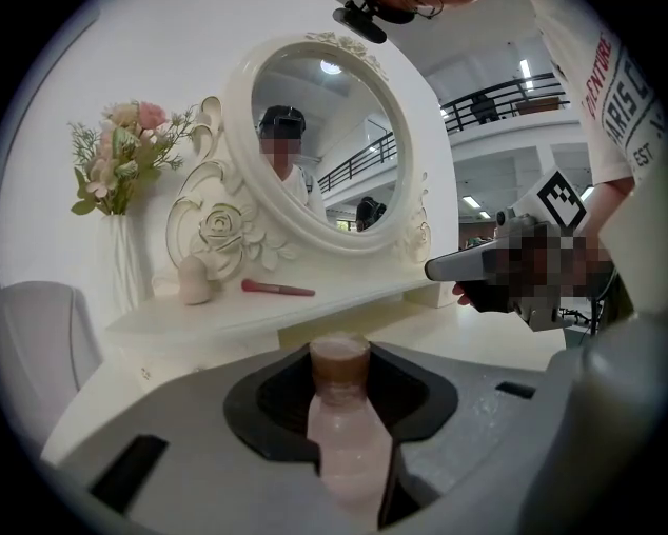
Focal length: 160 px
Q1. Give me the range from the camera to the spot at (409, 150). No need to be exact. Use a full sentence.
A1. From the lens, the spot at (409, 150) is about 41 centimeters away.

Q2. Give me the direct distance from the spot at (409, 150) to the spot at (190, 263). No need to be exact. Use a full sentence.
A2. Measured point to point, the spot at (409, 150) and the spot at (190, 263) are 62 centimeters apart.

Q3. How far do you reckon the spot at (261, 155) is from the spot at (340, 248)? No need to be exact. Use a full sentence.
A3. The spot at (261, 155) and the spot at (340, 248) sit about 21 centimeters from each other.

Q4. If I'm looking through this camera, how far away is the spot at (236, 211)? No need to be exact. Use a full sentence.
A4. From where the picture was taken, the spot at (236, 211) is about 21 centimeters away.

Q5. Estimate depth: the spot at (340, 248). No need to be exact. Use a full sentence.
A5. The estimated depth of the spot at (340, 248) from the camera is 30 centimeters.

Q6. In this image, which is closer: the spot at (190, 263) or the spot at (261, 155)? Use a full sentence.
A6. Of the two, the spot at (190, 263) and the spot at (261, 155), the one nearest the camera is the spot at (190, 263).

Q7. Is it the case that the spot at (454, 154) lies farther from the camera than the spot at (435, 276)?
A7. Yes.

